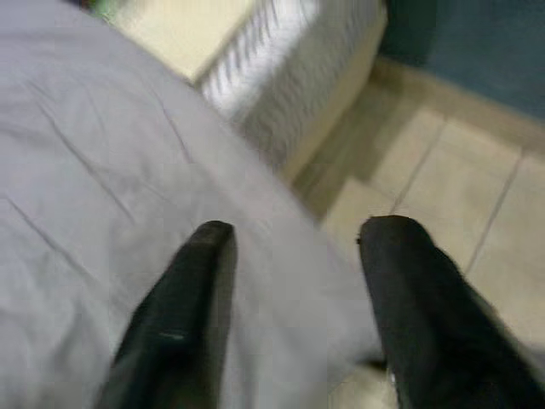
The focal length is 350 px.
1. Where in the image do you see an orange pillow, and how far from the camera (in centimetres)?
I can't find the orange pillow in this picture.
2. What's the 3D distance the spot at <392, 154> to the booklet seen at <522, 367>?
I don't see the booklet anywhere in the frame.
